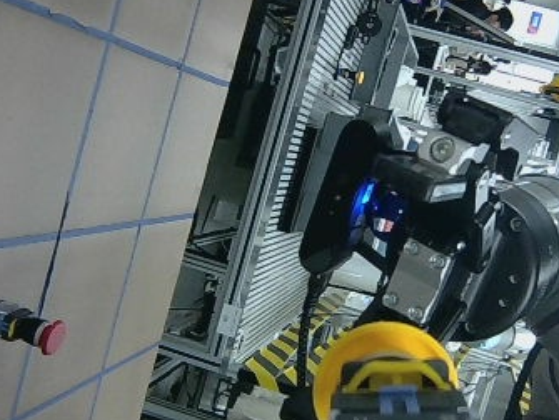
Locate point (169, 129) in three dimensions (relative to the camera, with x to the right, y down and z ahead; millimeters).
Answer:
(-162, -120, 1161)

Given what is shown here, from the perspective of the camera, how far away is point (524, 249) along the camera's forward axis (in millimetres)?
329

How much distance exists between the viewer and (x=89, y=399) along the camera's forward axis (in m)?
1.187

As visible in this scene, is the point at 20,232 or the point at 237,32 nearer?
the point at 20,232

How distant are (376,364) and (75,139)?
2.568 ft

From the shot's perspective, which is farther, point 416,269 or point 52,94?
point 52,94

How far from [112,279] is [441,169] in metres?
0.906

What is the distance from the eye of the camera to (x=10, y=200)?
2.683ft

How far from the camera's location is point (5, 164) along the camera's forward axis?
79.1 cm

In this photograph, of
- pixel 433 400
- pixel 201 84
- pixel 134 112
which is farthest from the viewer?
pixel 201 84

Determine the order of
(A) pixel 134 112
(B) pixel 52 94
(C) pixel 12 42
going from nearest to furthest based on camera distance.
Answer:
1. (C) pixel 12 42
2. (B) pixel 52 94
3. (A) pixel 134 112

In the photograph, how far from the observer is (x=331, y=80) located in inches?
81.66

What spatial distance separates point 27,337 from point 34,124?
23.3cm

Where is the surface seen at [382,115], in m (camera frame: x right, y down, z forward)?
(0.052, -0.047, 0.382)

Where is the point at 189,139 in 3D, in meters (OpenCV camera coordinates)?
(-0.143, -0.114, 1.255)

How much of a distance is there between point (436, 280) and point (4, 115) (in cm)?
58.7

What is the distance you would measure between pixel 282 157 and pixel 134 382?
68.8 cm

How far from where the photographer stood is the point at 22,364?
0.949 metres

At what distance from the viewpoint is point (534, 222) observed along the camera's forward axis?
0.363m

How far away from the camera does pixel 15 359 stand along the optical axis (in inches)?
36.70

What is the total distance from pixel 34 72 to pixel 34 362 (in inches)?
14.94

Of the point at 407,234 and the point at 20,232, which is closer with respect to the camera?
the point at 407,234

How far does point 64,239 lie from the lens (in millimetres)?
956
